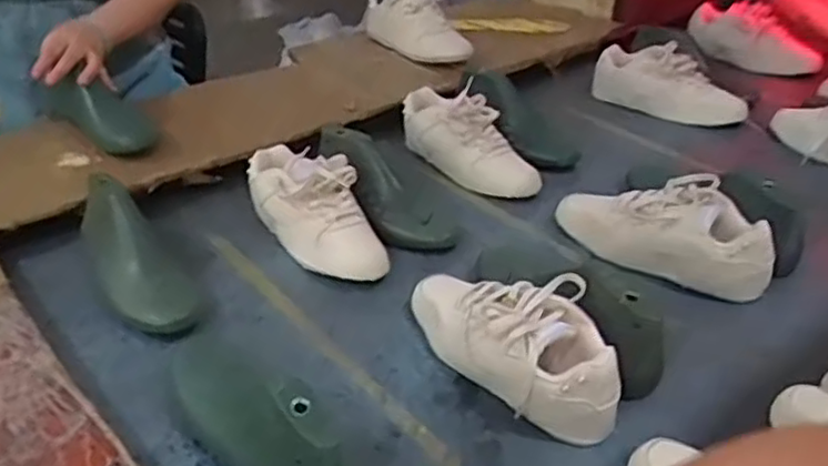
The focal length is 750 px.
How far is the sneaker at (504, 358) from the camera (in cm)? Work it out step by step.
Opposite edges: (431, 348), (615, 349)
True size across the view: about 18.3 cm
Apparent size = sqrt((615 - 431)^2 + (349 - 348)^2) = 184 px
Distance = focal length * true size / apparent size = 750 * 18.3 / 184 = 74.6 cm
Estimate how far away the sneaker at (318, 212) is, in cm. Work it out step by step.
Opposite edges: (284, 145), (336, 278)
True size across the view: about 17.8 cm
Apparent size = sqrt((336 - 284)^2 + (278 - 145)^2) = 143 px
Distance = focal length * true size / apparent size = 750 * 17.8 / 143 = 93.4 cm
